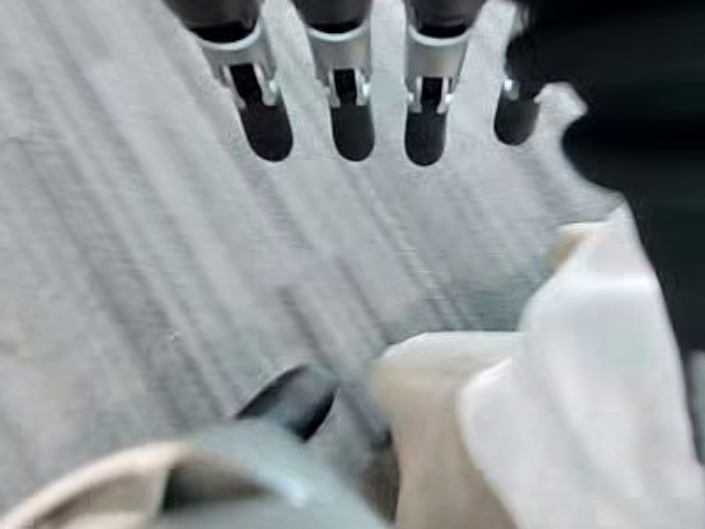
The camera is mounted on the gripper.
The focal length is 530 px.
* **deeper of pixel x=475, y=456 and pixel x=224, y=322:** pixel x=224, y=322
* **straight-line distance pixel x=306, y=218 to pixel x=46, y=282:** 0.246 meters
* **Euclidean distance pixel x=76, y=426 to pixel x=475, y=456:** 0.393 meters
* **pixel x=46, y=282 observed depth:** 0.510 meters
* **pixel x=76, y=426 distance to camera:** 0.497 meters
